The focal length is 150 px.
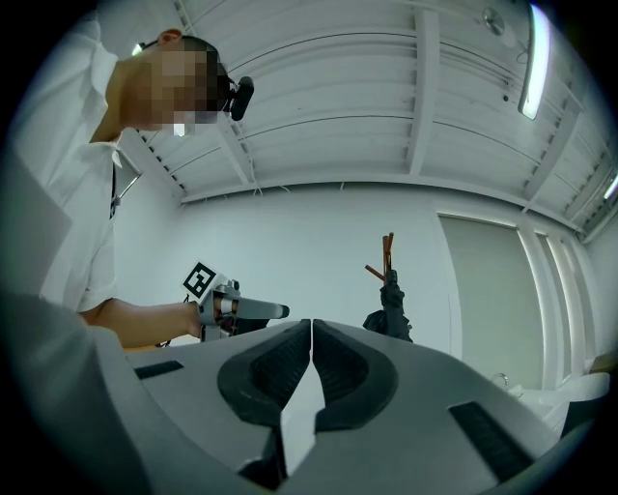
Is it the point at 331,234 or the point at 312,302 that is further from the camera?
the point at 331,234

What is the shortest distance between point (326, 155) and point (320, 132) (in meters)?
0.252

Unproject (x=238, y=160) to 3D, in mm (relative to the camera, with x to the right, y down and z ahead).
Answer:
(-855, -1031, 1496)

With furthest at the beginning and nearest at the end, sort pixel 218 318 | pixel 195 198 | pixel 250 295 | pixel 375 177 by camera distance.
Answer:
pixel 195 198 > pixel 375 177 > pixel 250 295 > pixel 218 318

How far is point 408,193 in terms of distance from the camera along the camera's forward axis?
1336mm

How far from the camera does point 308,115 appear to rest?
1107mm

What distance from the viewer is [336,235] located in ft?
4.113

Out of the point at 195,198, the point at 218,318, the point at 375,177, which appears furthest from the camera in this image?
the point at 195,198

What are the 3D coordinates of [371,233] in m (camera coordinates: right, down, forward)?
(0.519, -0.118, 1.193)

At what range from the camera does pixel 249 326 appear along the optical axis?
0.230 metres

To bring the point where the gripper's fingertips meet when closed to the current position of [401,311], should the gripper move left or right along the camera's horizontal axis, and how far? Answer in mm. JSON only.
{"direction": "right", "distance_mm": 296}

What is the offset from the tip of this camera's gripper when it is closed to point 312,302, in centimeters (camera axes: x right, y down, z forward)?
(1.9, 33.6, 89.2)

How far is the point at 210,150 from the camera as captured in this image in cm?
154.5

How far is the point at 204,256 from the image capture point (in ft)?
4.910

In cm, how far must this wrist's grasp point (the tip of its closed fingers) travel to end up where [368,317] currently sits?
42.5

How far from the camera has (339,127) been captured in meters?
1.153

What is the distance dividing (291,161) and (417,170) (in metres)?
1.370

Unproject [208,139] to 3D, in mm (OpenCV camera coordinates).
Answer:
(-1326, -1392, 1405)

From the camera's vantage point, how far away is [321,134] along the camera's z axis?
1253 millimetres

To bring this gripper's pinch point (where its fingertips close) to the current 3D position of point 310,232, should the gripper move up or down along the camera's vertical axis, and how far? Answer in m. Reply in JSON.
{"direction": "up", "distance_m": 0.188}

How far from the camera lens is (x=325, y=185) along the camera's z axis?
1.649 m

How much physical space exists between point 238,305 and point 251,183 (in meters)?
1.876

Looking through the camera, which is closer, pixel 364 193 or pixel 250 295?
pixel 250 295

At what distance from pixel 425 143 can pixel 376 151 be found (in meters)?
0.491

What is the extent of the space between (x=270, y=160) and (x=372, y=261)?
5.298 feet

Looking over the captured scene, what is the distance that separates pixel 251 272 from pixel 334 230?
0.828 metres

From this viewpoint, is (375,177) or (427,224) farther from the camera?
(375,177)
